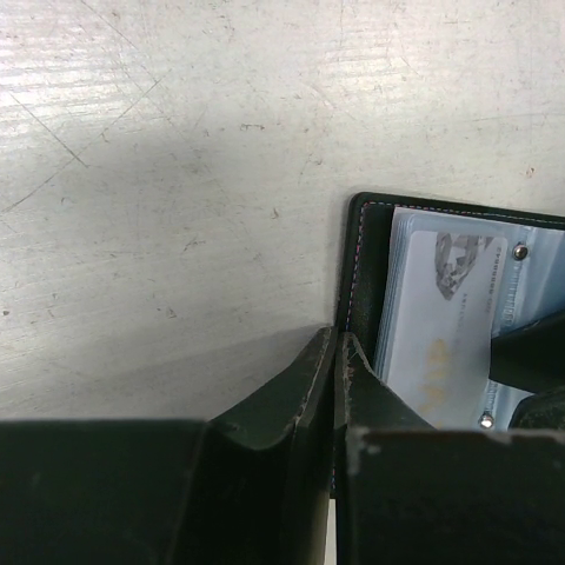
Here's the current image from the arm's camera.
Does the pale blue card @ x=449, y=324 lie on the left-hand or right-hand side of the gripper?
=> right
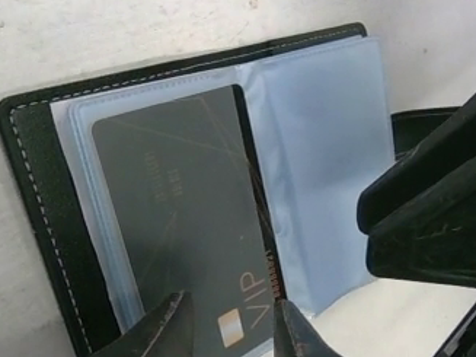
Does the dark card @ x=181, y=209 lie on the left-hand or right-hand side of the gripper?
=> left
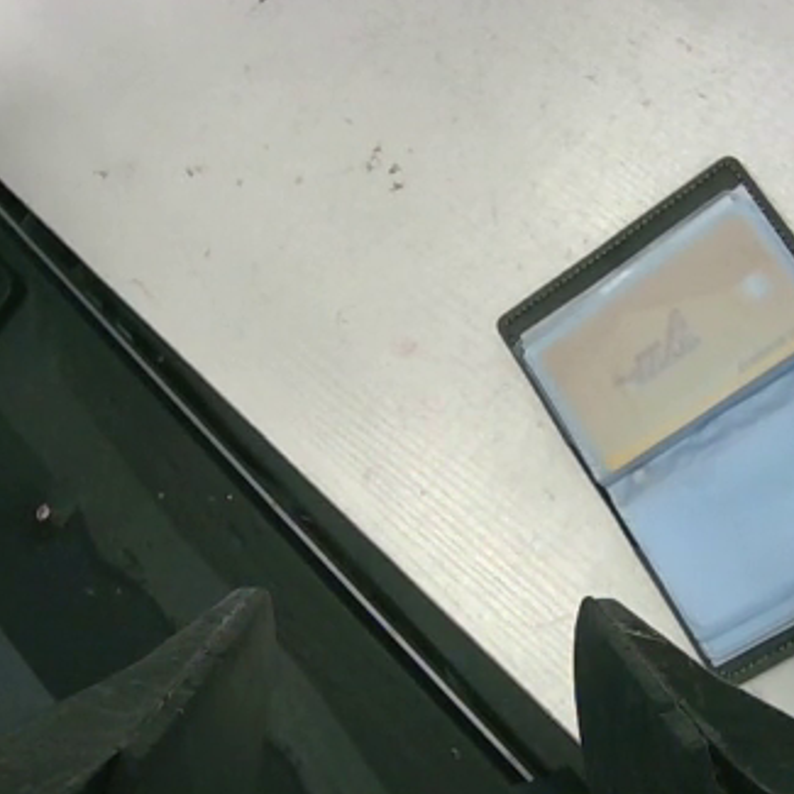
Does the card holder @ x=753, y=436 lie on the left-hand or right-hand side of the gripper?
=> right
